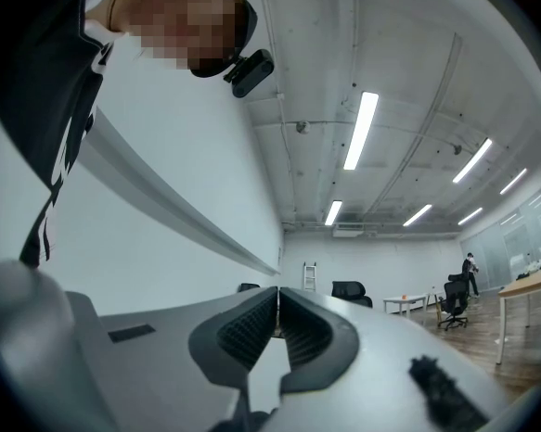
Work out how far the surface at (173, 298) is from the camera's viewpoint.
79 cm

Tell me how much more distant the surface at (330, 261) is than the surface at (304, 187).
113 cm

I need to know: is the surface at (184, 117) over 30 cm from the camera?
yes

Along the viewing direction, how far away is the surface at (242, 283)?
195 cm

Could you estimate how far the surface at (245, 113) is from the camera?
152 cm

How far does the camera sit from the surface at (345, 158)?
179 cm

